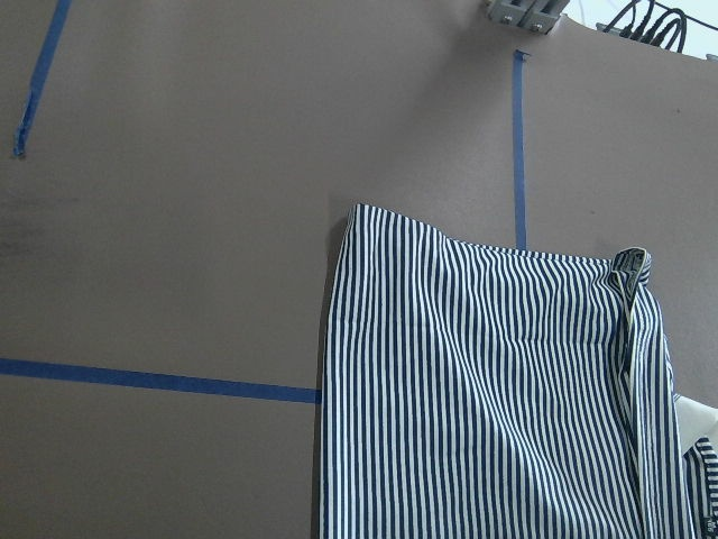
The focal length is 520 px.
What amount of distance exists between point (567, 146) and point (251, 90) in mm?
293

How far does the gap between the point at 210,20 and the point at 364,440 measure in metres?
0.363

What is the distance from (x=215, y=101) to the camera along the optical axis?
0.420 metres

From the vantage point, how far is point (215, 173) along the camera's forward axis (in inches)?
15.80

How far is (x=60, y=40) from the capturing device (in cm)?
40.3

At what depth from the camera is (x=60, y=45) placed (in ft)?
1.320

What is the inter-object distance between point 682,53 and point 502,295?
1.423 feet

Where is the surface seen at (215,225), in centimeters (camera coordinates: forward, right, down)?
(38.9, -10.7, -3.5)

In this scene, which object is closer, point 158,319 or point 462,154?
point 158,319

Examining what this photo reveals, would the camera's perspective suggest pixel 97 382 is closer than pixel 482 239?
Yes

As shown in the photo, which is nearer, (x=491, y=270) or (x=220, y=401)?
(x=220, y=401)

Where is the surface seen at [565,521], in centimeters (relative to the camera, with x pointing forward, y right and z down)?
(37.6, 14.9, 18.0)

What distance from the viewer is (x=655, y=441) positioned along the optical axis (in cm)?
40.7

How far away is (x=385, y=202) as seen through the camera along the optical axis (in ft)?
1.409

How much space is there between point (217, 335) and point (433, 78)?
301mm

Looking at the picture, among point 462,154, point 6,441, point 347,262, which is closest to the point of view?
point 6,441

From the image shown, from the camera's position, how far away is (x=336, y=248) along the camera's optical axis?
40.7 centimetres

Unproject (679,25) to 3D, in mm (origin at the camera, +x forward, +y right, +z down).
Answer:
(620, 382, -296)

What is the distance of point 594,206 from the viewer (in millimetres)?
479

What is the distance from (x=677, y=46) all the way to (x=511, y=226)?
0.371 meters

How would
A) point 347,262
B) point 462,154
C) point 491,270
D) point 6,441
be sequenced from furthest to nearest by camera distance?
point 462,154 > point 491,270 > point 347,262 > point 6,441

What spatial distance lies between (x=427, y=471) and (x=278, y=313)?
15.4 centimetres

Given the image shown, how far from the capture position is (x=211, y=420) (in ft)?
1.142
